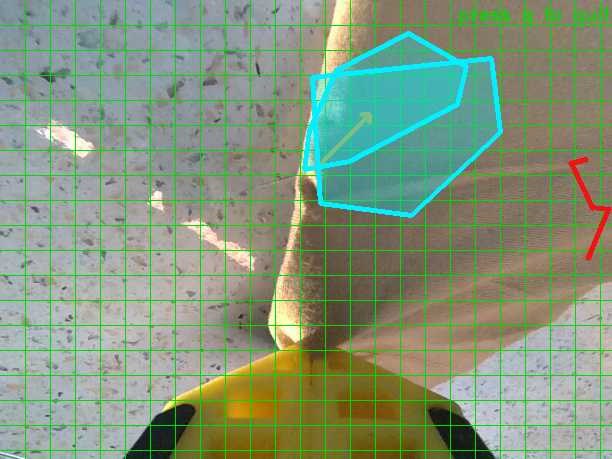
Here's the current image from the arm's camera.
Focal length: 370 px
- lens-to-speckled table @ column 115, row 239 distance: 106 mm
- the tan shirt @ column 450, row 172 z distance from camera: 112 mm
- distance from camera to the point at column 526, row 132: 110 mm
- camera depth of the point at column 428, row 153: 108 mm
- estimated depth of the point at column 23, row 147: 91 mm
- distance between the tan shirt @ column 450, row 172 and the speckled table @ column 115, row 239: 101 mm
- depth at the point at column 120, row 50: 84 mm
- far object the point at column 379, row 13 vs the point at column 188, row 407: the point at column 379, row 13
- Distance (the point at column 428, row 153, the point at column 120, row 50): 84 mm
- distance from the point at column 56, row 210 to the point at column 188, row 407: 69 mm
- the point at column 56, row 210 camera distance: 99 mm
